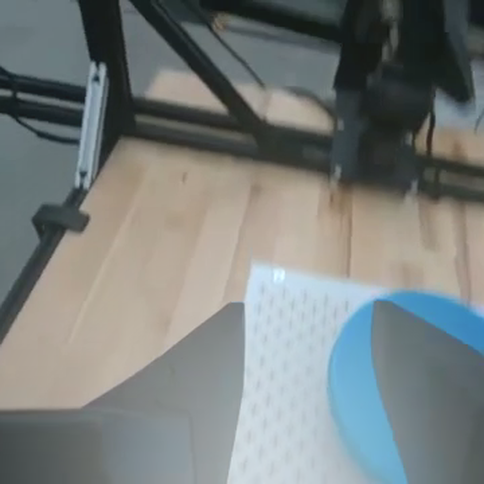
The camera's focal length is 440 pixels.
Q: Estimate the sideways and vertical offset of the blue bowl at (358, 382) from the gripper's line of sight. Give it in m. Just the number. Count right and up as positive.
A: [0.037, -0.096]
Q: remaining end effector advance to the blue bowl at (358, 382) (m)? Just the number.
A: 0.098
